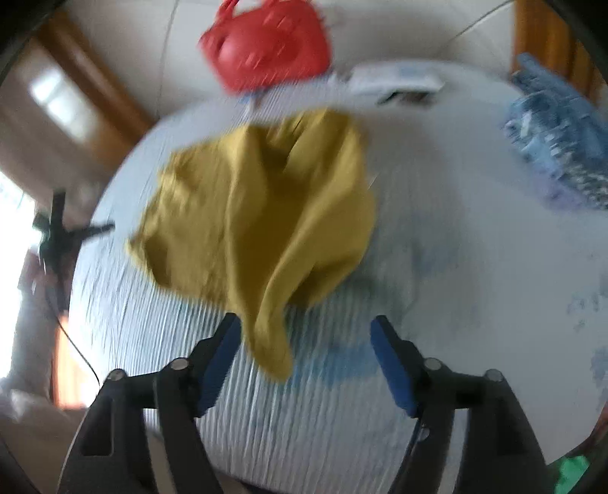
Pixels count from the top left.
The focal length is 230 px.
### What is the distance between the camera and the point at (319, 452)? [centimetres] Leave out the unit.
17.7

### So which is further, the point at (493, 306) or the point at (467, 247)?
point at (467, 247)

### Estimate the camera's range to the point at (376, 279). [centimetres] Leave out the unit.
23.6

### Range to the point at (425, 369)? [centimetres] Leave out the unit.
7.1

### Which is further into the scene, the point at (483, 382) or the point at (146, 144)?
point at (146, 144)

